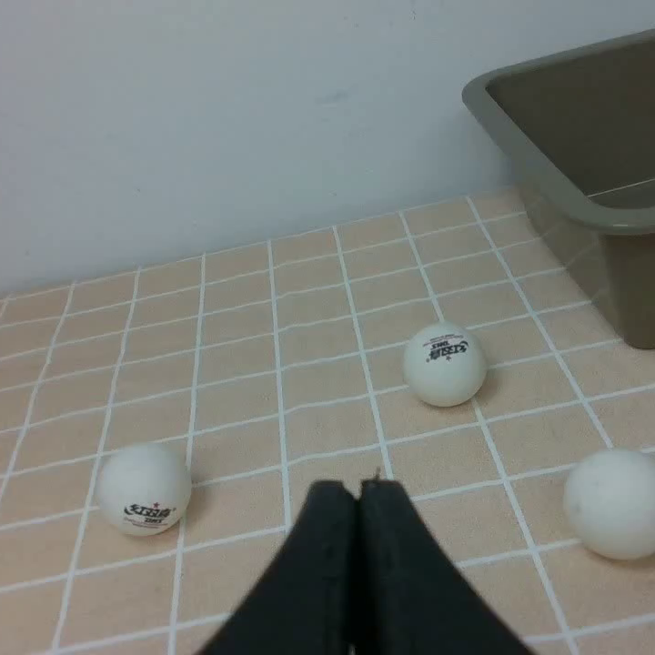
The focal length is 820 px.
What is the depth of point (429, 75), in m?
0.541
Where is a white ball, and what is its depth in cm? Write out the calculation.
Position in the image: (621, 494)
Edges: (621, 449), (621, 559)
Size in pixels = 559 − 449 = 110 px
Actual size ≈ 4.0 cm
Depth = focal length × actual size ÷ size in pixels = 820 × 4.0 ÷ 110 = 29.8 cm
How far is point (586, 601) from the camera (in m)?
0.296
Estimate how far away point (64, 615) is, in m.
0.338
